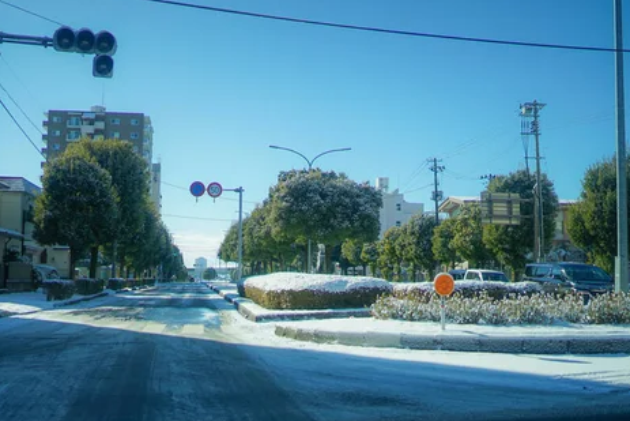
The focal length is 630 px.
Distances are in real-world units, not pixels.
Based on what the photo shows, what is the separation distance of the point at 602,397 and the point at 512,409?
164cm

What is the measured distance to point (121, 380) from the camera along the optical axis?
842cm

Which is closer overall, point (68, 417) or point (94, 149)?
point (68, 417)

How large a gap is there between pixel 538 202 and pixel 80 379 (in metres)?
32.3

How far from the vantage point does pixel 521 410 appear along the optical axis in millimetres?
7103

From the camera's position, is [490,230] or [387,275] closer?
[490,230]

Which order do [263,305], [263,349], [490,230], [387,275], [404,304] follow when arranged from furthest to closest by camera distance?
[387,275], [490,230], [263,305], [404,304], [263,349]

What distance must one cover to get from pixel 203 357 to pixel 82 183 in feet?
89.2

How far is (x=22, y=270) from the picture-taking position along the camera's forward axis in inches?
1647

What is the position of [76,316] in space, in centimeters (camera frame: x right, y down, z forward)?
(-801, 357, 2090)

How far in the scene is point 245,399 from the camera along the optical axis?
24.3 ft

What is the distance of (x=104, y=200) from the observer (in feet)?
118

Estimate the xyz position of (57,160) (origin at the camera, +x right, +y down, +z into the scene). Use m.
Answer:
(-14.64, -2.86, 35.47)

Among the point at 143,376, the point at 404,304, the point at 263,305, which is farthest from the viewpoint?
the point at 263,305

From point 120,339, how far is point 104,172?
981 inches

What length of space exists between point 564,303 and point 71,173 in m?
28.6

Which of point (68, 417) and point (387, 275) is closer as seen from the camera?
point (68, 417)

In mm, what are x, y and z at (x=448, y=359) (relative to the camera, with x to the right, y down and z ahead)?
(2331, 2597, 11066)

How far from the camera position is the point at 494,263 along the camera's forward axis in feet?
171

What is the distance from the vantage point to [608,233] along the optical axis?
3469 centimetres

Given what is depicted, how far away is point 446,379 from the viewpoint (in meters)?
9.10

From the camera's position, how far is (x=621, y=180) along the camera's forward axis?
1625cm

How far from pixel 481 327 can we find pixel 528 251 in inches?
1191
